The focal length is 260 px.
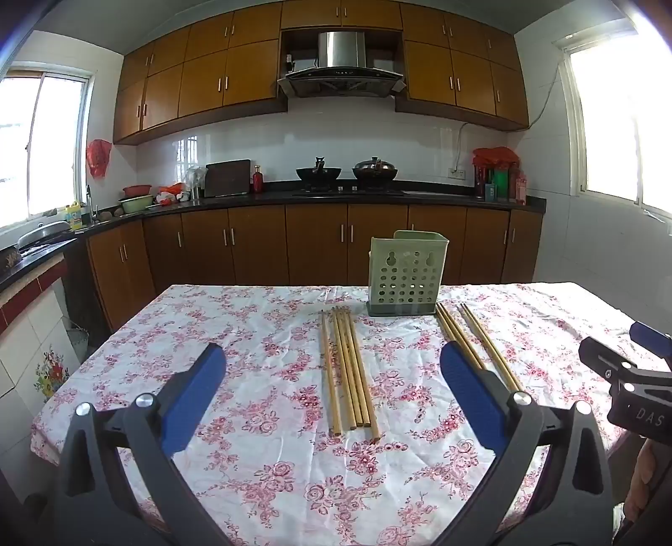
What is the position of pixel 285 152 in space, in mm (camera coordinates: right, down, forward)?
(-400, -998, 1932)

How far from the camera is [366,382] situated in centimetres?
29.8

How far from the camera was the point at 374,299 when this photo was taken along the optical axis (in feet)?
1.485

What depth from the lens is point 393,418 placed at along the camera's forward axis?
0.245 meters

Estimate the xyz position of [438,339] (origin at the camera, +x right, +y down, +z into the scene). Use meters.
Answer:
(0.168, 0.105, 0.384)

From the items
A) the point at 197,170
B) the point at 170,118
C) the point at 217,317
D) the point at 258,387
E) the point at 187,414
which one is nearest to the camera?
the point at 187,414

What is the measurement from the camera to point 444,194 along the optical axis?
2018 mm

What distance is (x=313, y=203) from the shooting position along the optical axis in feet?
4.987

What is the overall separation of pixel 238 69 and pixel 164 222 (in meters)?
1.258

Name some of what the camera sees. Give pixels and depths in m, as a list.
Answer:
- pale green perforated utensil holder [408, 273]: 0.430 m
- floral tablecloth [261, 462]: 0.189 m

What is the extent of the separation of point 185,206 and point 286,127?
3.354ft

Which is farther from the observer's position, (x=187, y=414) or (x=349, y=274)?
(x=349, y=274)

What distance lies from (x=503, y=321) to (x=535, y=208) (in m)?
1.706

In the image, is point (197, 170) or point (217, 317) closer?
point (217, 317)

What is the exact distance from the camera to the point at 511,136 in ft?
5.674

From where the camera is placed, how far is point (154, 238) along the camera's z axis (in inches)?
62.32

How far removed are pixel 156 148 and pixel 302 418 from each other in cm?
275.0

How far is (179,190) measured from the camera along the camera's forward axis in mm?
1940
